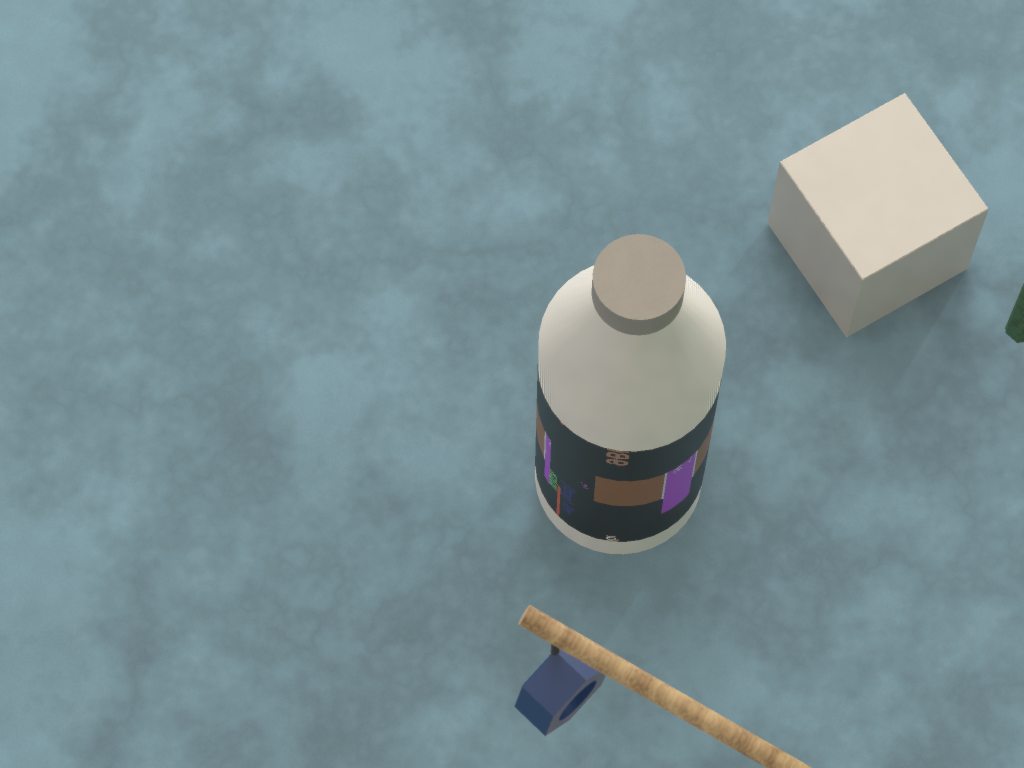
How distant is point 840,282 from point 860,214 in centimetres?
3.0

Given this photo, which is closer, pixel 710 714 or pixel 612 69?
pixel 710 714

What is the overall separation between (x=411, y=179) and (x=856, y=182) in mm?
180

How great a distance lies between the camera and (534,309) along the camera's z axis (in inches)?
45.40

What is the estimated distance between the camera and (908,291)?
3.745ft

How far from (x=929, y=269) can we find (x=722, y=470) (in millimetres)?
110

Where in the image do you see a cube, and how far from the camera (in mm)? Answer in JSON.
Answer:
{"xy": [876, 214], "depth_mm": 1106}

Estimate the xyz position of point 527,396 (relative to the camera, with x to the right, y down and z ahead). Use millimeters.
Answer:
(6, 5, 1140)

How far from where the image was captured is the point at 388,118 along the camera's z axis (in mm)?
1183

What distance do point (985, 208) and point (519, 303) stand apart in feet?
0.601

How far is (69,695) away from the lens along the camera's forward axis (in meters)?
1.096

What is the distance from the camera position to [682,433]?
3.313ft

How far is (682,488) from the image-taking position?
1.071 metres

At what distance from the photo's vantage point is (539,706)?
674mm

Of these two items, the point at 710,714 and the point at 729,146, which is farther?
the point at 729,146

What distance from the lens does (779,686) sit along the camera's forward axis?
109.8 centimetres

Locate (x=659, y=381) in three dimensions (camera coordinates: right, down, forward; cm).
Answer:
(4.9, -0.1, 98.1)

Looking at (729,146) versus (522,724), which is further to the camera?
(729,146)
